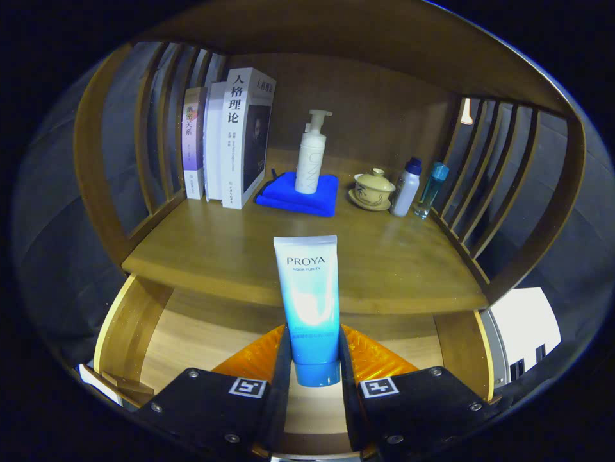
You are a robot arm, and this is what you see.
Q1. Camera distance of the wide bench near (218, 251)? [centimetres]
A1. 25.1 cm

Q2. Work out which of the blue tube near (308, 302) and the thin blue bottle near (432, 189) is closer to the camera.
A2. the blue tube

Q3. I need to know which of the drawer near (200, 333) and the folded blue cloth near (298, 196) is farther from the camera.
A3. the folded blue cloth

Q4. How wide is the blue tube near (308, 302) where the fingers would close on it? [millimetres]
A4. 33 mm

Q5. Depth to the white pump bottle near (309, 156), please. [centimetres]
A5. 33.7 cm

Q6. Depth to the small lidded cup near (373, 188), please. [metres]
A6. 0.356 m

